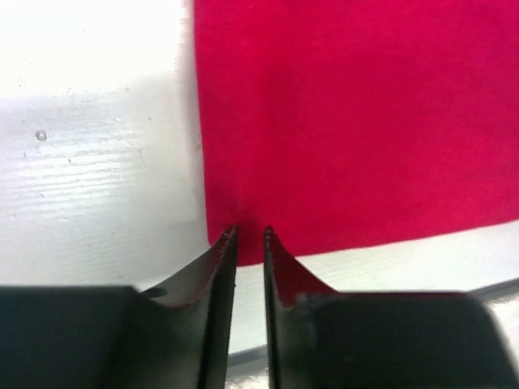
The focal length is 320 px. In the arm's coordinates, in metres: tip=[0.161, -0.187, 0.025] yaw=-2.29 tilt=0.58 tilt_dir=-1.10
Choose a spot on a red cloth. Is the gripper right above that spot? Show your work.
Red cloth: at (359, 117)
Spot straight below the gripper: (240, 234)
Offset right in the picture ≈ 0.058 m
Offset up in the picture ≈ 0.059 m
Picture right, in the arm's axes = (cos(yaw), sin(yaw)) = (cos(-2.29), sin(-2.29)) = (-0.659, -0.752)
Picture up, in the arm's axes = (-sin(yaw), cos(yaw)) = (0.752, -0.659)
Move = offset right × picture right + offset up × picture up = 0.058 × (-0.659, -0.752) + 0.059 × (0.752, -0.659) = (0.006, -0.082) m
Goal = tip + move = (0.161, -0.187) + (0.006, -0.082) = (0.167, -0.269) m
Distance to move = √(0.006² + (-0.082)²) = 0.082 m
Lined up (within 0.02 m)? 0.082 ≥ 0.02, so no
